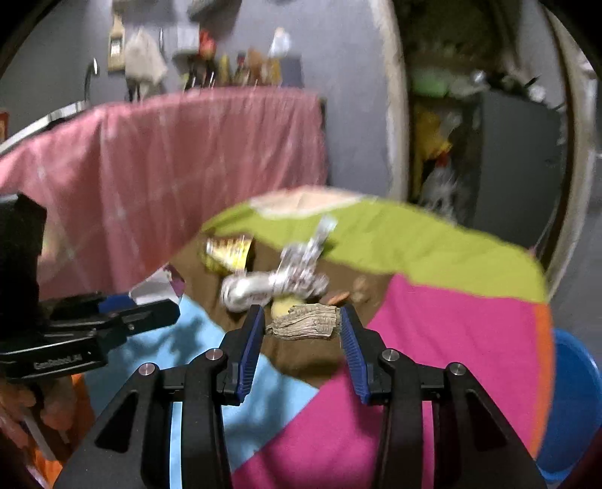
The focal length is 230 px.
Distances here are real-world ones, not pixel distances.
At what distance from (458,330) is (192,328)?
0.233m

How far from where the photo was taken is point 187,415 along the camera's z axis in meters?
0.046

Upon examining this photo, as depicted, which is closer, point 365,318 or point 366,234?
point 365,318

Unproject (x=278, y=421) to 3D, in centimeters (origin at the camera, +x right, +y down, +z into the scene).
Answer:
(-1.2, 10.6, 11.4)

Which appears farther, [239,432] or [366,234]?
[366,234]

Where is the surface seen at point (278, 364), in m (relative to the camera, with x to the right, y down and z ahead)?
(-0.015, 0.083, 0.154)

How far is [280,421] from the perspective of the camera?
0.115 metres

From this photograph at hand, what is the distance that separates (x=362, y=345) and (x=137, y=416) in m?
0.082

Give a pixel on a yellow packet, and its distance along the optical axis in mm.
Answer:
(229, 249), 259 mm

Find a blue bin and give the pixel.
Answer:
[572,406]

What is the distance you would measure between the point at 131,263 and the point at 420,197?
1.654 meters

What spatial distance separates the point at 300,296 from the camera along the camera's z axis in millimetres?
205

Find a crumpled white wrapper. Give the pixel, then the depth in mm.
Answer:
(278,282), 199 mm

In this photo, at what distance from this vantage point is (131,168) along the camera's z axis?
23.7cm

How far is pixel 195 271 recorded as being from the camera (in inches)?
10.12

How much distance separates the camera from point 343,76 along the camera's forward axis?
1.848 feet

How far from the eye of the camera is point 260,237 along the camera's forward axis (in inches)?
12.69

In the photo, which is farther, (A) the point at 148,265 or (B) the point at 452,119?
(B) the point at 452,119

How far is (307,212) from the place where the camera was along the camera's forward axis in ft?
1.216

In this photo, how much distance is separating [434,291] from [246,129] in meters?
0.414
